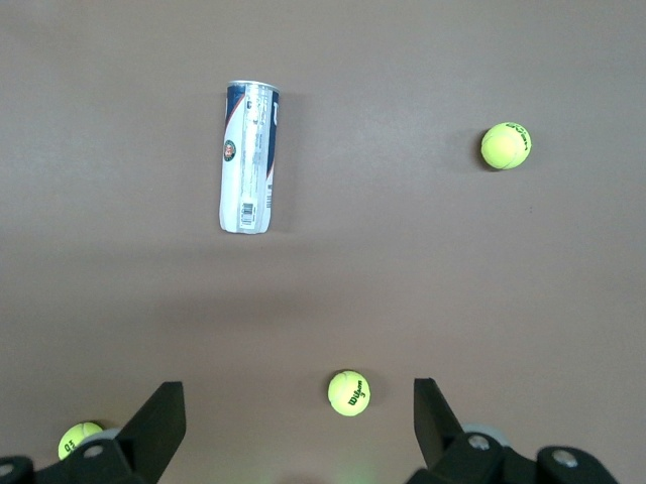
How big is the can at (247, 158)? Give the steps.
Physical size ≈ 21.1 cm
Endpoints: (243, 232), (253, 82)
Apparent size = √((253 − 243)² + (232 − 82)²) = 150 px
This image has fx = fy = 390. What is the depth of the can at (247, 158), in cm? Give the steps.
Depth = focal length × physical size / apparent size = 390 × 21.1 / 150 = 54.9 cm
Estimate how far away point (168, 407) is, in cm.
14.0
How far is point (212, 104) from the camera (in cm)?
59.7
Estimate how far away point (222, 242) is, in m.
0.632
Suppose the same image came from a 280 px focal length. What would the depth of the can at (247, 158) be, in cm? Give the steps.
Depth = focal length × physical size / apparent size = 280 × 21.1 / 150 = 39.4 cm
